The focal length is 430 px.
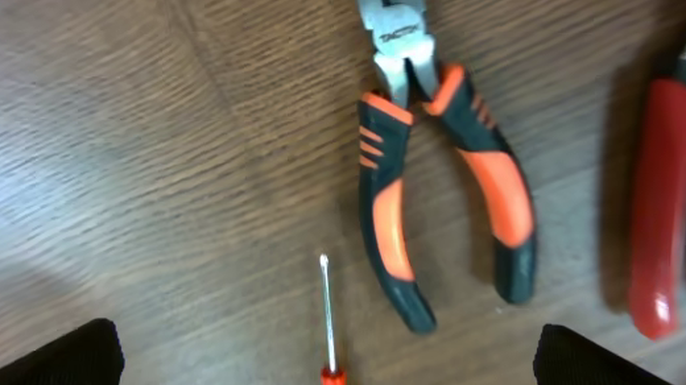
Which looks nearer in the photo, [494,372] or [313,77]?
[313,77]

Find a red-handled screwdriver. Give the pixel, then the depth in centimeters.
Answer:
(329, 347), 17.5 centimeters

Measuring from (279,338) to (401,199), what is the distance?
0.078m

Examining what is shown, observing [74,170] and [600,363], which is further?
[74,170]

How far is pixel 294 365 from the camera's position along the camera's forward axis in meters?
0.177

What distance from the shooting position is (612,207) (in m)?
0.168

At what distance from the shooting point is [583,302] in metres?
0.179

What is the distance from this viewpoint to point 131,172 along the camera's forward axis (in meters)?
0.150

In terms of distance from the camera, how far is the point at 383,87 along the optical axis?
0.459 ft

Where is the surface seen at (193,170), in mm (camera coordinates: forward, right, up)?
(152, -54, 8)

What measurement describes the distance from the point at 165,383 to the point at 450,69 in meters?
0.165

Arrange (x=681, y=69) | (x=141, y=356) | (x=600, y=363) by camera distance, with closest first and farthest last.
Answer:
(x=600, y=363) < (x=681, y=69) < (x=141, y=356)

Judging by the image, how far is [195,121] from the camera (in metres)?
0.147

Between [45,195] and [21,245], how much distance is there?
0.023m

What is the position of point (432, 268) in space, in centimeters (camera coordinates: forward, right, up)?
(16.9, 3.5, -3.0)

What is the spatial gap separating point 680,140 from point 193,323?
186 mm

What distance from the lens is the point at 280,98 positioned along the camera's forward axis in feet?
0.482

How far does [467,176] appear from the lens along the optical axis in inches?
6.29
